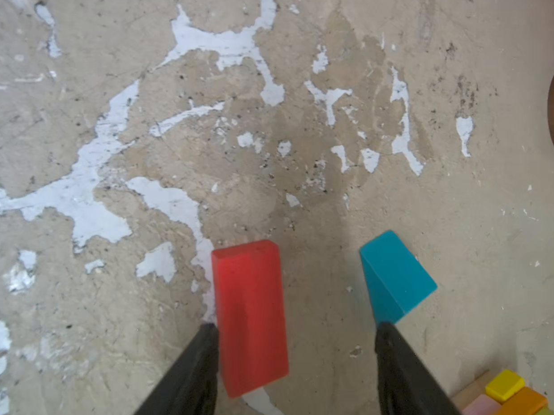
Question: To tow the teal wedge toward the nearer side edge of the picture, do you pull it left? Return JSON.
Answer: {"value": "no"}

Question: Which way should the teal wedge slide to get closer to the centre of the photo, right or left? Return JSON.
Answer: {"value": "left"}

